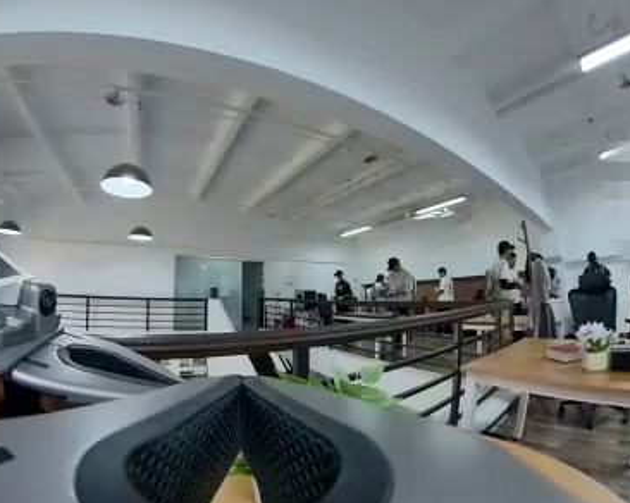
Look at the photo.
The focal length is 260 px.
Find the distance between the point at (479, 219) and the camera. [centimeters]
540.2 centimeters.
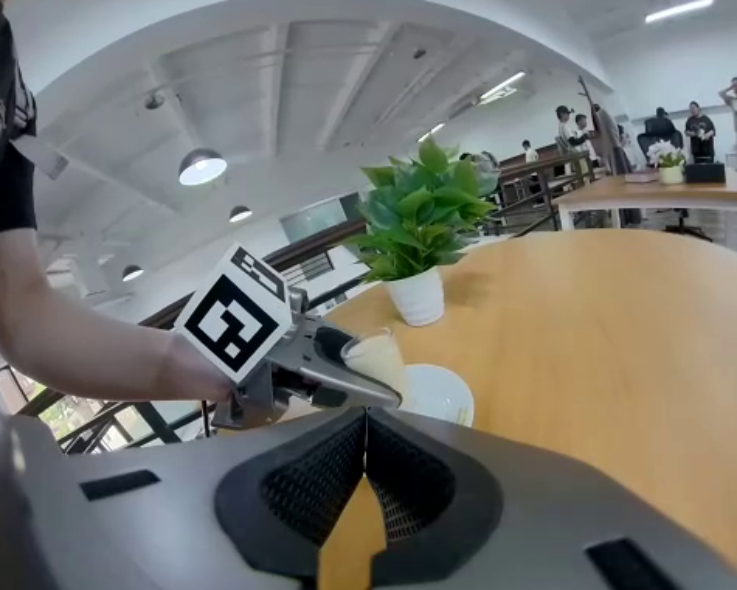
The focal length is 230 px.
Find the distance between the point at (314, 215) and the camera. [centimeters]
532.0 centimeters.
